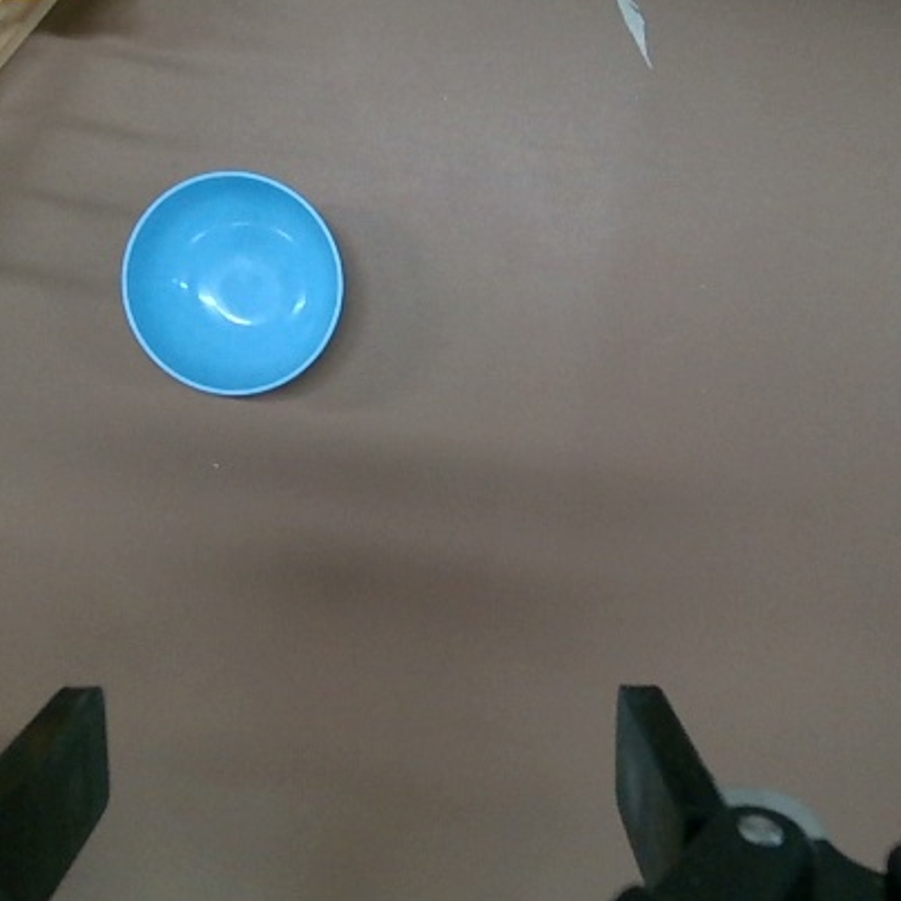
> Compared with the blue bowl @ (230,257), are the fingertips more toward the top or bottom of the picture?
Bottom
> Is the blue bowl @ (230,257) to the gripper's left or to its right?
Left
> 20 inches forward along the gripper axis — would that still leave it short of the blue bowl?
No
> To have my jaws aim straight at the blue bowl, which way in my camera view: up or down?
Up
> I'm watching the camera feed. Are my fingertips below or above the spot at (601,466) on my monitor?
Below
